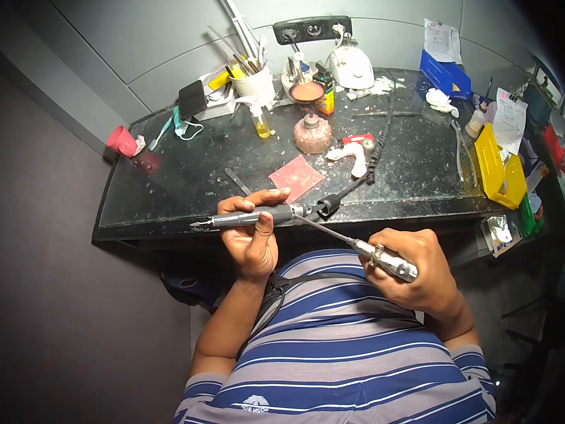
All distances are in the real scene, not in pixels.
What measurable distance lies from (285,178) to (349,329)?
11.44 inches

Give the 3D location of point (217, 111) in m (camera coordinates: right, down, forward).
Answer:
(-0.165, -0.271, 0.518)

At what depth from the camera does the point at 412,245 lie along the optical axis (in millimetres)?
195

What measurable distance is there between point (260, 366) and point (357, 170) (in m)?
0.359

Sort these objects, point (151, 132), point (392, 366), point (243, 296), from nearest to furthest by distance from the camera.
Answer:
point (392, 366), point (243, 296), point (151, 132)

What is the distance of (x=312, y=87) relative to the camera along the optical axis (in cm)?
37.7

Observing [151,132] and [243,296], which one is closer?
[243,296]

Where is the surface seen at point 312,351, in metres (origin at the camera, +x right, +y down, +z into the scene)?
(0.043, 0.173, 0.231)

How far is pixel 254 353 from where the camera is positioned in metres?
0.244

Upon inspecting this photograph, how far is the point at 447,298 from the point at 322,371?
0.556ft

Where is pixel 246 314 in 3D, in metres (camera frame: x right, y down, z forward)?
(-0.058, 0.175, 0.339)

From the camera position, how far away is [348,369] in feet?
0.632

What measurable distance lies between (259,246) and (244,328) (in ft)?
0.579

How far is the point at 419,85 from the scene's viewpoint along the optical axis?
471 millimetres

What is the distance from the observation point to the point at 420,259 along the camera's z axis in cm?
18.6

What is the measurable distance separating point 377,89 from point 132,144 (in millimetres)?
731

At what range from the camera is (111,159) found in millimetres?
607

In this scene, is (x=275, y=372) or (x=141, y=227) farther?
(x=141, y=227)

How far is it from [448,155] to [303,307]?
450 millimetres

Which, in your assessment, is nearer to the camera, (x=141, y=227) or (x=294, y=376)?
(x=294, y=376)

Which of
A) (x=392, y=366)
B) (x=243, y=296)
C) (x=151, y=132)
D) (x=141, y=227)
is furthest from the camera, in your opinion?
(x=151, y=132)

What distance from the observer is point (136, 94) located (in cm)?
56.0

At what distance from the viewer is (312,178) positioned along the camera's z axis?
1.348 ft
